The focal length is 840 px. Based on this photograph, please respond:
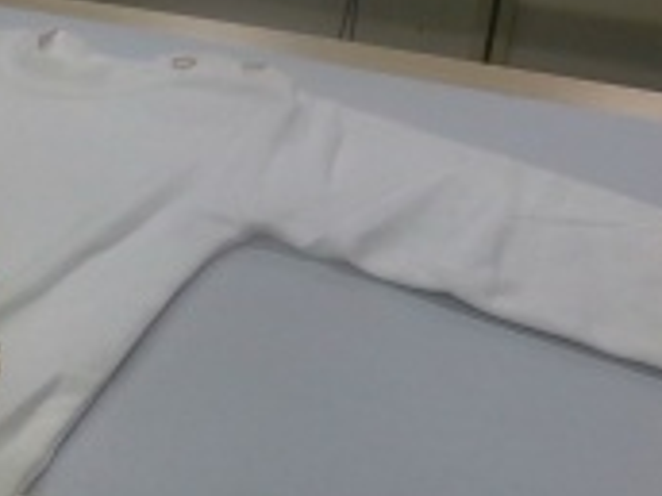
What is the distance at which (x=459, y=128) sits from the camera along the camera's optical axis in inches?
15.51

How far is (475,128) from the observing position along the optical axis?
0.395 metres

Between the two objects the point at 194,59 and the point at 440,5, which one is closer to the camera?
the point at 194,59

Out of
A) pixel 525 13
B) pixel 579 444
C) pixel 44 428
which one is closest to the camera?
pixel 44 428

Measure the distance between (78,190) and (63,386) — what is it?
0.114 m

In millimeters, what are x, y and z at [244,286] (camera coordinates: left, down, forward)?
(29, 12, 271)

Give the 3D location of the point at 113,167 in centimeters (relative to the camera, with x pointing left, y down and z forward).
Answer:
(8.8, -3.2, 32.7)

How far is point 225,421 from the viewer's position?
21.9cm

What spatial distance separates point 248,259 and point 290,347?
0.047 meters

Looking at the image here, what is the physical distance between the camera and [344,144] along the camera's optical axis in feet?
1.186

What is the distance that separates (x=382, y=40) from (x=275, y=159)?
4.186 ft

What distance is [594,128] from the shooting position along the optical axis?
405mm

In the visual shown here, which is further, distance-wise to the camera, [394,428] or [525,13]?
[525,13]

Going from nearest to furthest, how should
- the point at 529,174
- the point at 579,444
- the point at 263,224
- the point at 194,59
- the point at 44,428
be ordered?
the point at 44,428 < the point at 579,444 < the point at 263,224 < the point at 529,174 < the point at 194,59

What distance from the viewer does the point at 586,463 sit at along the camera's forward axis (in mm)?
220

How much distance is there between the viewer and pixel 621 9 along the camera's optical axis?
4.790ft

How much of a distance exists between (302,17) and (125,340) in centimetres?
142.2

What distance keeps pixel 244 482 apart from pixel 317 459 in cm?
2.0

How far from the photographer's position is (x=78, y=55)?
42.4cm

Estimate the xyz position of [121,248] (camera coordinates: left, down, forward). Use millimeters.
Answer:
(72, 0, 279)

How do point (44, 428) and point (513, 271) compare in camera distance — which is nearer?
point (44, 428)

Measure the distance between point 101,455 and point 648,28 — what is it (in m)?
1.447

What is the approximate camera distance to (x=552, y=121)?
407 millimetres
